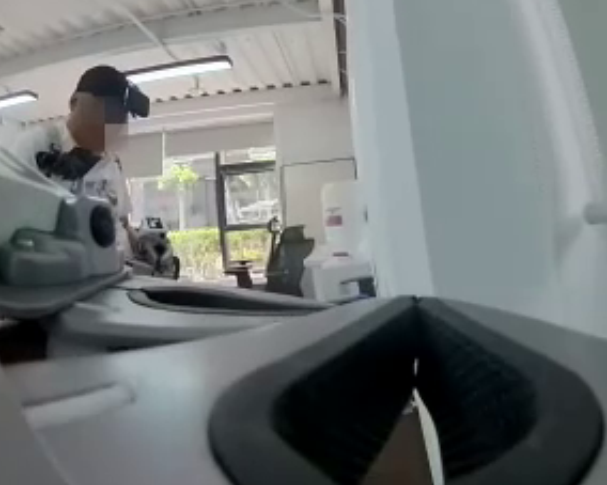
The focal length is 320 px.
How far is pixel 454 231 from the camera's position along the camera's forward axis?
0.264 m

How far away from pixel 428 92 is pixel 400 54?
0.046 meters

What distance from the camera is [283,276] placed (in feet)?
12.006

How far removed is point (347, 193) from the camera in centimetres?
188.3

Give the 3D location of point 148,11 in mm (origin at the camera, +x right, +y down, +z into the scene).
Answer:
(-1515, -1863, 2419)

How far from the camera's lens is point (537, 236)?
256mm

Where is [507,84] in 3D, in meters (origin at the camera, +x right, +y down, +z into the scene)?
(0.196, -0.150, 0.245)

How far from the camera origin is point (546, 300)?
26.1cm

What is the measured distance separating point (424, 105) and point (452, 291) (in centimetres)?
17.0

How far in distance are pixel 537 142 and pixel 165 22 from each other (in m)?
3.329

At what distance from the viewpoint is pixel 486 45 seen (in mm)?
243

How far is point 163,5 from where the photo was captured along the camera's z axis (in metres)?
2.357

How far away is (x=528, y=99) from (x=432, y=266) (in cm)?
19.7

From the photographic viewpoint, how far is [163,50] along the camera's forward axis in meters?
2.810

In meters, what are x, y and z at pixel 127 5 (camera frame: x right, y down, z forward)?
(-1.658, -1.825, 2.286)

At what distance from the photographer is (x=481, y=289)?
26.5cm

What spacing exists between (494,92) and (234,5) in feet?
9.881

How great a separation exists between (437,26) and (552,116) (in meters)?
0.156
